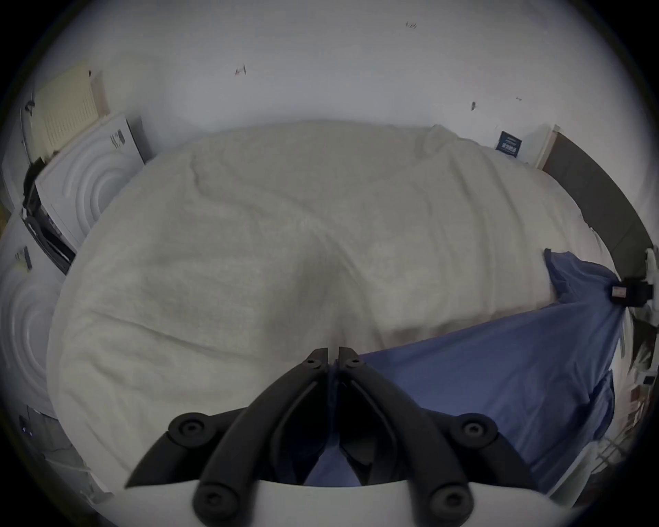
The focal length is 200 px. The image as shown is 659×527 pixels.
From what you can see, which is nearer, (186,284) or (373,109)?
(186,284)

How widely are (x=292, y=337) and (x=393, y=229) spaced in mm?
186

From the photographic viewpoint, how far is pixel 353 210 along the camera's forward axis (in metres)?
0.27

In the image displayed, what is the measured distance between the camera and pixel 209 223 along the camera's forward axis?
263mm

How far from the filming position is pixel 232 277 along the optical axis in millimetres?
212

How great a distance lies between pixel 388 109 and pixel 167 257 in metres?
0.87

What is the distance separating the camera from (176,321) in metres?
0.18

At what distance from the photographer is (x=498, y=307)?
18.6 centimetres

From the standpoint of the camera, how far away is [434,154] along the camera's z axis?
1.389 feet

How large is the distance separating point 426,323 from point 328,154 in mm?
385

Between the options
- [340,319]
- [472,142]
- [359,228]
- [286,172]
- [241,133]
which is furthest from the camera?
[472,142]

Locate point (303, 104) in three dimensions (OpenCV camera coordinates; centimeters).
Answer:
(-10.6, -64.1, 60.8)

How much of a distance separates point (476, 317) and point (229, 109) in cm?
103.1

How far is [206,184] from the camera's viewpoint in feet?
1.09

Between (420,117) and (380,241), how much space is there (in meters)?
0.77

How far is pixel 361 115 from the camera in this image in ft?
2.10

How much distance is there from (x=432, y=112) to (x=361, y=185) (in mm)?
694

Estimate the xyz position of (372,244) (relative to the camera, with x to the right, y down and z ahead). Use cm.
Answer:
(5.3, -2.4, 23.9)

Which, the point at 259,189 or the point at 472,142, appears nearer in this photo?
the point at 259,189

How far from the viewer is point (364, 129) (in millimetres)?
530

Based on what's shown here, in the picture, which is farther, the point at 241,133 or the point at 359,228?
the point at 241,133

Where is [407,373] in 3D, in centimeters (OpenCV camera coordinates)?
(6.4, 9.0, 13.7)

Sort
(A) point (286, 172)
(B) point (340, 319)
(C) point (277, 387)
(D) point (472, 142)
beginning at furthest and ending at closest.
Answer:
1. (D) point (472, 142)
2. (A) point (286, 172)
3. (B) point (340, 319)
4. (C) point (277, 387)
